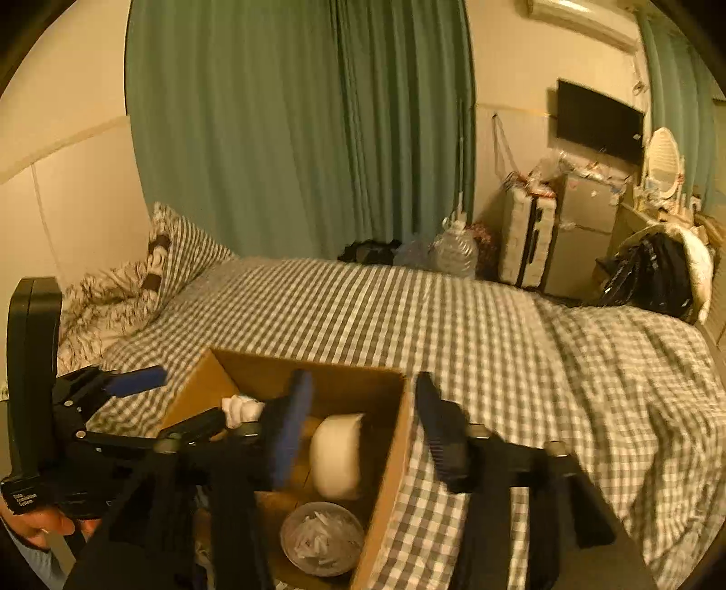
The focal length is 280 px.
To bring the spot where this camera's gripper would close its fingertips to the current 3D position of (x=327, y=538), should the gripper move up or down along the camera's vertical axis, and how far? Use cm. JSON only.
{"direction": "down", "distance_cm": 13.2}

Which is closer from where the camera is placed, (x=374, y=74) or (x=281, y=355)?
(x=281, y=355)

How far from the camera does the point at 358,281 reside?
1.719 feet

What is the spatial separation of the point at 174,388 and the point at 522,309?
1.899 feet

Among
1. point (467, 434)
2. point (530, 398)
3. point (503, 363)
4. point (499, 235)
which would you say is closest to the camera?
point (467, 434)

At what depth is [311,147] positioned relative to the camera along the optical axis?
4.619ft

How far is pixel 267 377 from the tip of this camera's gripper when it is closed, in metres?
0.182

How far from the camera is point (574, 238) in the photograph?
125.3 centimetres

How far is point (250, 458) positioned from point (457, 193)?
2.078 metres

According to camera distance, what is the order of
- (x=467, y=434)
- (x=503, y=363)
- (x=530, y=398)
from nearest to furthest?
(x=467, y=434) → (x=530, y=398) → (x=503, y=363)

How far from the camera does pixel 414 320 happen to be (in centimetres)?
41.7

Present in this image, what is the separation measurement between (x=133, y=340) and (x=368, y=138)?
77.09 inches

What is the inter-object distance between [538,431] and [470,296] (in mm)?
255

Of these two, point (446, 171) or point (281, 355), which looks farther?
point (446, 171)

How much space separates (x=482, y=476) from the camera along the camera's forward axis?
0.063m

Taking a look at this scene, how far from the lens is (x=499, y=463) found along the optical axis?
6.7 cm

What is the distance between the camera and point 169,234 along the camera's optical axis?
0.494 meters

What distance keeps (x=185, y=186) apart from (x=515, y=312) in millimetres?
1017

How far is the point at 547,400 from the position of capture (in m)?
0.282

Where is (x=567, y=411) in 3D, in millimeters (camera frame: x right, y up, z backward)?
(256, -134, -260)

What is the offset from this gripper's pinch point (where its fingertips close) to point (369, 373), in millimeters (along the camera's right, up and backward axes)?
(5, -22, -101)

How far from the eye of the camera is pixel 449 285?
1.591 feet

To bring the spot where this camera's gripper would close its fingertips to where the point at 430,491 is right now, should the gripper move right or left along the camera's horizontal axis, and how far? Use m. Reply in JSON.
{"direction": "right", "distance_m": 0.067}

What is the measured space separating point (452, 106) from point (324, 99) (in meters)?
0.855

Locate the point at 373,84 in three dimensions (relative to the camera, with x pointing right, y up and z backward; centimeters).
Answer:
(8.0, 155.8, -154.0)

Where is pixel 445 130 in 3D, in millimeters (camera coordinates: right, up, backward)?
(571, 1199, -1601)
